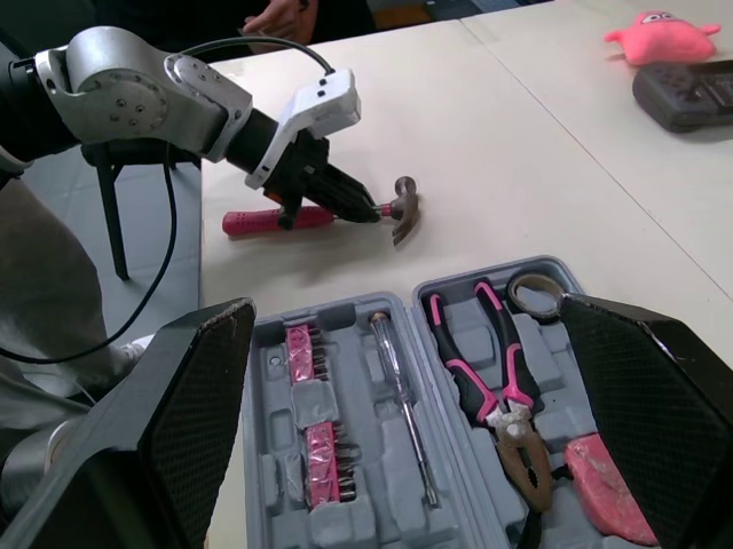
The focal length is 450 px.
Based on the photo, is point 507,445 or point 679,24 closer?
point 507,445

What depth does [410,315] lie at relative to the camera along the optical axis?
32.5 cm

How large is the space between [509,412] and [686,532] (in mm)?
224

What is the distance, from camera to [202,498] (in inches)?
2.73

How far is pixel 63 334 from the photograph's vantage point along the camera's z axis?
82.6cm

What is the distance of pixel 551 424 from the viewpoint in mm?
269

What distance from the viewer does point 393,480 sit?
25.5 centimetres

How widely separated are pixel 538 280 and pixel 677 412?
28.7 cm

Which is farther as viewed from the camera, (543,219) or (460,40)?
(460,40)

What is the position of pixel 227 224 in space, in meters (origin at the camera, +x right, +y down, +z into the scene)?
(-0.126, -0.045, 0.402)

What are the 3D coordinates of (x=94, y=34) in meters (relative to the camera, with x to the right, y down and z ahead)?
(-0.180, -0.159, 0.291)

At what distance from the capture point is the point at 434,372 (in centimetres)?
29.5

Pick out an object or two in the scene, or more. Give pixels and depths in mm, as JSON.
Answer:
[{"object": "screwdriver", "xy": [401, 396], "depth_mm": 291}, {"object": "tape roll", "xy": [530, 286], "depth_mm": 340}]

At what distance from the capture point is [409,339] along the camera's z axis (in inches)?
12.22

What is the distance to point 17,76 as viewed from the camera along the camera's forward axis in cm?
28.6

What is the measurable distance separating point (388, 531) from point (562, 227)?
0.918ft

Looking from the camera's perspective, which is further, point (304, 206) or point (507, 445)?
point (304, 206)

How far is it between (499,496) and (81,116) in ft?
1.159
